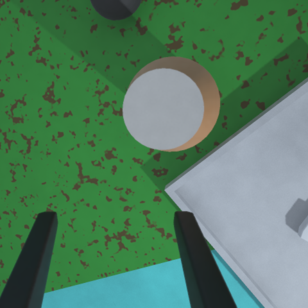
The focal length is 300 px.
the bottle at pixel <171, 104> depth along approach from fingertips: 2.9 centimetres.
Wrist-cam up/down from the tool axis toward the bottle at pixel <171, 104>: Up.
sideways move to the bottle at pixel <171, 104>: Right by 2.1 centimetres.
